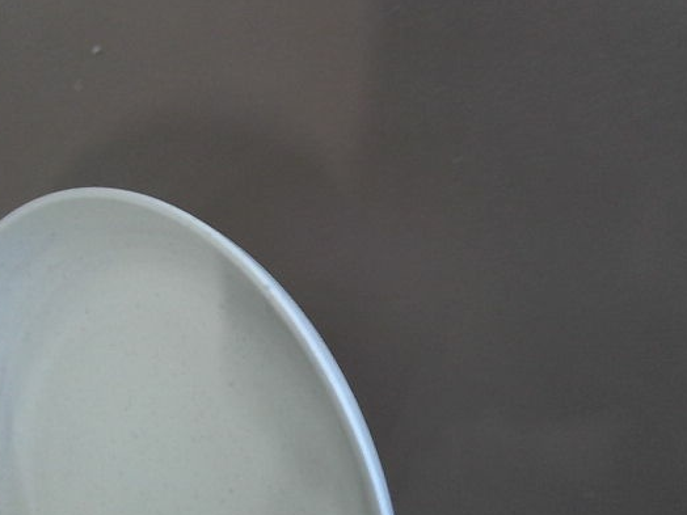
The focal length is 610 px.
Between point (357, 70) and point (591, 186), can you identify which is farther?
point (357, 70)

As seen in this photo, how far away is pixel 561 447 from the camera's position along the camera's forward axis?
0.617 feet

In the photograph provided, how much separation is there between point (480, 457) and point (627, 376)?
0.172 feet

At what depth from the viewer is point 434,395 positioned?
0.662 ft

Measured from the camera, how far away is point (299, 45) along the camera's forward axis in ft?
0.692

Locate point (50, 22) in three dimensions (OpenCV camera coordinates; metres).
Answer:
(-0.122, -0.098, 0.250)

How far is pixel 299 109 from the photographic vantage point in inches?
8.36

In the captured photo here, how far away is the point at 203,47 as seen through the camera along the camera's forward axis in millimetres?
225

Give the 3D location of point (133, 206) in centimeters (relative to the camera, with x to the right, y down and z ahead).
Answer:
(-6.9, -1.7, 19.7)

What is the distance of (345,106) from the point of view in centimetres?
20.6

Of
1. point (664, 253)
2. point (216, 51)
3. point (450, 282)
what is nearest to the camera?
point (664, 253)

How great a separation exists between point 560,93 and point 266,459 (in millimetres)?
144

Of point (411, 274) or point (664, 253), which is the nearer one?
point (664, 253)

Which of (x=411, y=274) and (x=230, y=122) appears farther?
(x=230, y=122)

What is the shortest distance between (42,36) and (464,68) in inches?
7.05

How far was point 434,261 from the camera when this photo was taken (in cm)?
19.9

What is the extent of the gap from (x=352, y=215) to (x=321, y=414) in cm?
6.8

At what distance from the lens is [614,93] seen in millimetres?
176

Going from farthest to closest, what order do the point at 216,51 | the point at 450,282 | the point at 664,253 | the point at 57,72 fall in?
the point at 57,72
the point at 216,51
the point at 450,282
the point at 664,253

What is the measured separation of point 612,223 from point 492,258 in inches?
1.43

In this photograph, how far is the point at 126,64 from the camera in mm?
238

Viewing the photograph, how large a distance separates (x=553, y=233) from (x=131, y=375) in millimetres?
149

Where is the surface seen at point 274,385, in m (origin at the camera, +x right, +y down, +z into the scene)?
(-0.021, 0.040, 0.188)
